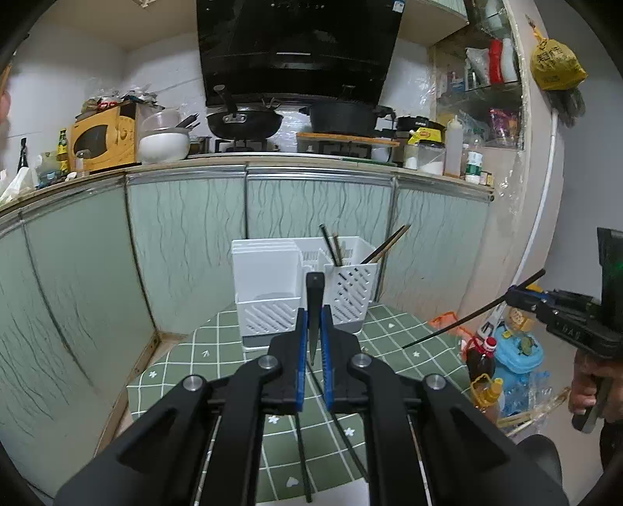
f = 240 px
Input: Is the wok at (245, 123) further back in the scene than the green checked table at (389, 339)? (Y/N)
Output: Y.
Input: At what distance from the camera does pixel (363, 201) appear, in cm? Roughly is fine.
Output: 71
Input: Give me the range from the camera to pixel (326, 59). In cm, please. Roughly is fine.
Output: 81
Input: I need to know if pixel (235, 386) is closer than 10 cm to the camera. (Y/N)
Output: Y.
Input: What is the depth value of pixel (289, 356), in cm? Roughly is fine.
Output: 8
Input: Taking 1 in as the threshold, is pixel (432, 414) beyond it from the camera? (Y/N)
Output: Y.
